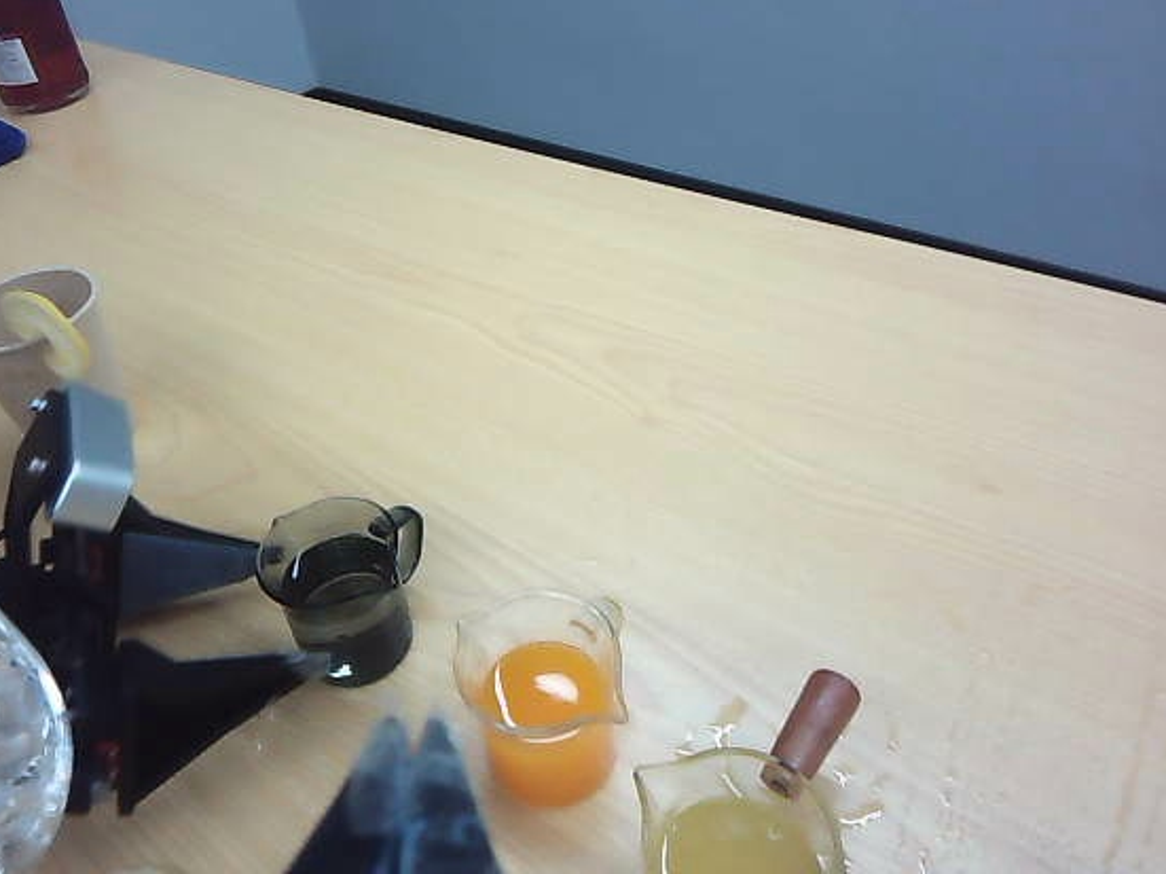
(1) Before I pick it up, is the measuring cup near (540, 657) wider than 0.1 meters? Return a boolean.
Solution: False
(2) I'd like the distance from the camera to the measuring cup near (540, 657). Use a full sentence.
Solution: Seen from the camera, the measuring cup near (540, 657) lies at a depth of 0.365 meters.
